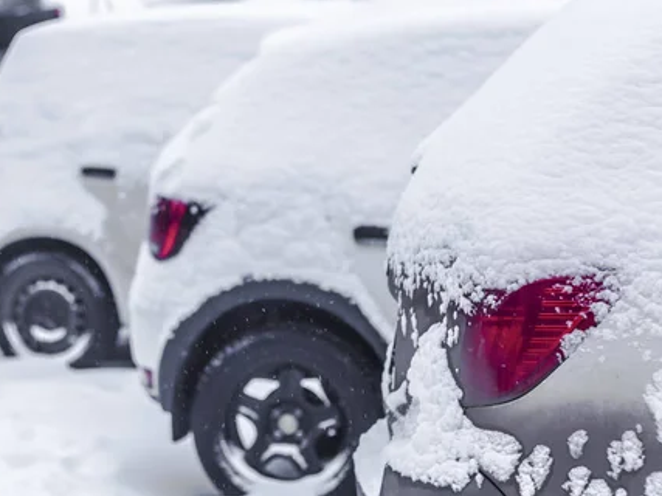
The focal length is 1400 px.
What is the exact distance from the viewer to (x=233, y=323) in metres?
4.76

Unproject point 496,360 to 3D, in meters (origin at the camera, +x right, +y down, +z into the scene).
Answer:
(0.29, 0.20, 2.47)

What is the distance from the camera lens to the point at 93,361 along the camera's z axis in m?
6.75

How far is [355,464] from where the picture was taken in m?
3.17

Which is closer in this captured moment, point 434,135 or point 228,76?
point 434,135

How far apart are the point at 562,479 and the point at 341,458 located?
91.5 inches

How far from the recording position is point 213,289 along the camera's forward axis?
15.4 feet

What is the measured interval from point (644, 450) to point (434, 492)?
0.44m

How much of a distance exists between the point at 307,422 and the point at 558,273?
2.34m

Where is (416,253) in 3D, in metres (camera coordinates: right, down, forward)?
(0.17, 0.01, 2.80)

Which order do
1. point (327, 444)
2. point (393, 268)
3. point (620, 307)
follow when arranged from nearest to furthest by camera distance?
1. point (620, 307)
2. point (393, 268)
3. point (327, 444)

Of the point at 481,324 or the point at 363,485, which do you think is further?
the point at 363,485

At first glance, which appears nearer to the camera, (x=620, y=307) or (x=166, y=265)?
(x=620, y=307)

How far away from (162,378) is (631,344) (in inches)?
106

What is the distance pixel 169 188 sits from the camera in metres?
4.79

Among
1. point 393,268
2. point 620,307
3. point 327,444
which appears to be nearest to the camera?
point 620,307

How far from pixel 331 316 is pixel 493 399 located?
85.8 inches

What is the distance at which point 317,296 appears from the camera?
4574 mm

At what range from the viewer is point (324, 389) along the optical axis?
4.66 metres

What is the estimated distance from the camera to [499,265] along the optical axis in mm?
2503

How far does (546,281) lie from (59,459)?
3.33m

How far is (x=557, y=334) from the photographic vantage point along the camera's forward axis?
7.92ft

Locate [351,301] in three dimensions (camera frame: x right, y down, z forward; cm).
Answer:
(7, 17, 454)
